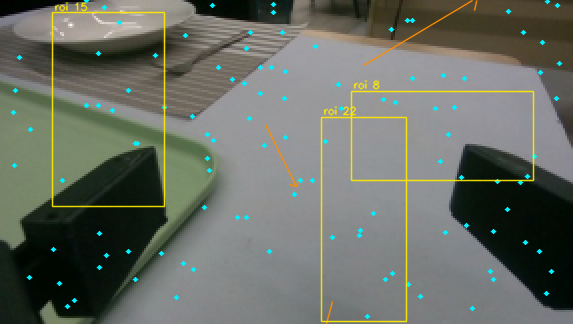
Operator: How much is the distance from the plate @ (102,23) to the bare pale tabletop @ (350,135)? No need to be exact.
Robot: 418 mm
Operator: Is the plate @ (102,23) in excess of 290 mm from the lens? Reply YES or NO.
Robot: YES
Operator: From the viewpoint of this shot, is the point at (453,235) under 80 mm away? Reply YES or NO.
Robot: NO
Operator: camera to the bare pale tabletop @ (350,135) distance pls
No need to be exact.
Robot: 233 mm
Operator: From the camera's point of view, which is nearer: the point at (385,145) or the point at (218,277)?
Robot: The point at (218,277)
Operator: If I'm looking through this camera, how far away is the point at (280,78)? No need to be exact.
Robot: 314 mm
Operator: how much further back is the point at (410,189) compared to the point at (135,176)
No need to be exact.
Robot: 114 mm
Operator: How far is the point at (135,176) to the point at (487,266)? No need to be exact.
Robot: 163 mm
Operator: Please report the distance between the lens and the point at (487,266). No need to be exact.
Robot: 145 mm
